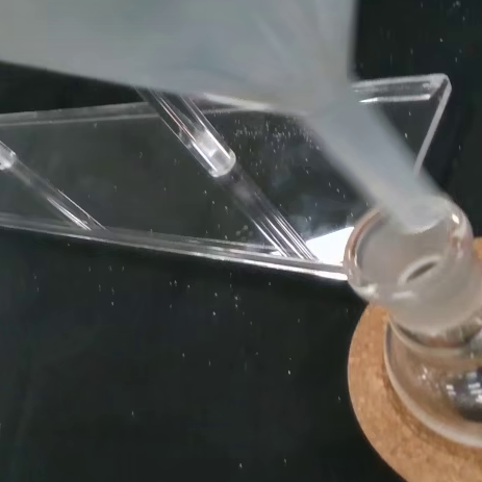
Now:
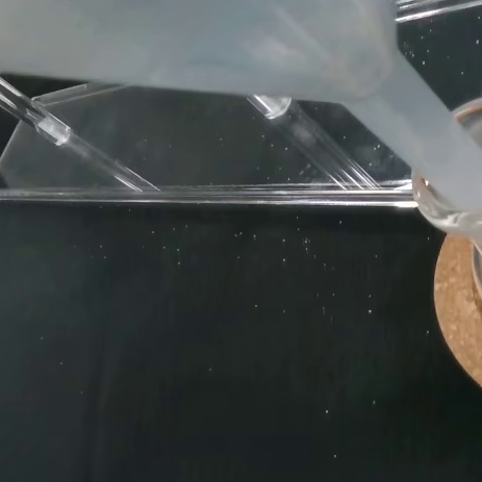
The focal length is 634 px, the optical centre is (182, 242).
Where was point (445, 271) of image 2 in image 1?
[359, 346]
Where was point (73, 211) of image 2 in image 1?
[9, 238]
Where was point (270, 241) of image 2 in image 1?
[202, 293]
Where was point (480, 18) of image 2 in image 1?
[410, 114]
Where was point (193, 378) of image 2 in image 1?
[114, 420]
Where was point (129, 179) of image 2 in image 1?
[72, 213]
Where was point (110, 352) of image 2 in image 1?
[33, 385]
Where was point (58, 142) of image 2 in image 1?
[1, 166]
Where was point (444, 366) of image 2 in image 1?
[350, 432]
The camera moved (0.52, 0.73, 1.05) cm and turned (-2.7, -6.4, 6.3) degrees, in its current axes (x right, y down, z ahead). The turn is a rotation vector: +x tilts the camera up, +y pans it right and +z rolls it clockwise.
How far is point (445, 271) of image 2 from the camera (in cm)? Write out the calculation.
Same point in image 1: (359, 346)
Lens distortion: small
With the camera's turn undone = (359, 346) rotated by (2.7, 6.4, -6.3) degrees = (446, 294)
Parallax in y = 294 - 271 = 23 px
Pixels from centre = 294 - 242 = 52 px
Depth = (focal length * move down - pixels from centre * move ahead) / parallax = (634 * 0.73 - 52 * 1.05) / 23 = (462.82 - 54.6) / 23 = 408.22 / 23 = 17.7 cm
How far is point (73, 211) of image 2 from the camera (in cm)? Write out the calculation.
Same point in image 1: (9, 238)
Lens distortion: small
With the camera's turn undone = (9, 238) rotated by (2.7, 6.4, -6.3) degrees = (82, 223)
Parallax in y = 223 - 211 = 12 px
Pixels from centre = 223 - 242 = -19 px
Depth = (focal length * move down - pixels from centre * move ahead) / parallax = (634 * 0.73 - (-19) * 1.05) / 12 = (462.82 - (-19.95)) / 12 = 482.77 / 12 = 40.2 cm
